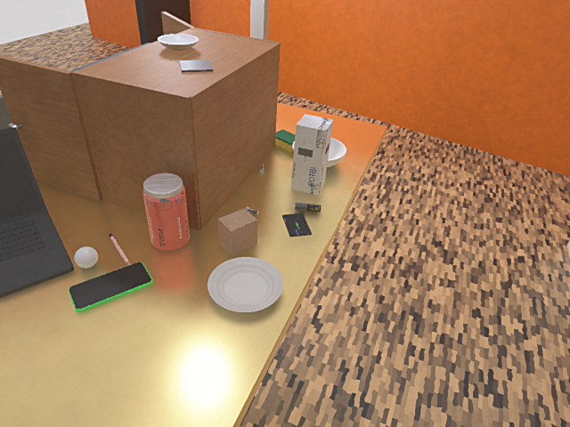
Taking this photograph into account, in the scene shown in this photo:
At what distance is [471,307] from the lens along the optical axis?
205.6cm

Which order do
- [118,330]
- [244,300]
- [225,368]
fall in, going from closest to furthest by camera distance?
[225,368] < [118,330] < [244,300]

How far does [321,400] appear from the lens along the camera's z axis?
1.618 metres

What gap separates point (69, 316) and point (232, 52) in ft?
2.279

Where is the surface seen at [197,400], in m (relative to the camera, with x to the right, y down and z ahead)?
(-0.134, 0.286, 0.631)

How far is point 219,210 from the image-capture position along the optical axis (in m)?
1.023

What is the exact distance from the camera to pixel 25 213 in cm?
93.5

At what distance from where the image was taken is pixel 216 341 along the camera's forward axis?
71.9 centimetres

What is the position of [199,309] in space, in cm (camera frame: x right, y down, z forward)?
(-15.9, 17.9, 77.3)

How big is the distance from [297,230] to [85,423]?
0.560m

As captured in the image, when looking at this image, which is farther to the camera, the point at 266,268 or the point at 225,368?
the point at 266,268

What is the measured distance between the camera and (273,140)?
127.1cm

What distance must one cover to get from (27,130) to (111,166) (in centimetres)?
23.4

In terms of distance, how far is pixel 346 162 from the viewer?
125.7cm

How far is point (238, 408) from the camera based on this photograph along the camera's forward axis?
0.625 m

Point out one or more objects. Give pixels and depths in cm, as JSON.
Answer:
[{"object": "battery", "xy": [307, 206], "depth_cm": 103.1}, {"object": "bowl", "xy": [178, 40], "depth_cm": 104.2}, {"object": "box", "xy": [238, 231], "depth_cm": 86.6}]

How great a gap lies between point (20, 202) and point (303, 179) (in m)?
0.665

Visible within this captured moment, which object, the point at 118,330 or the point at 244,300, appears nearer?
the point at 118,330
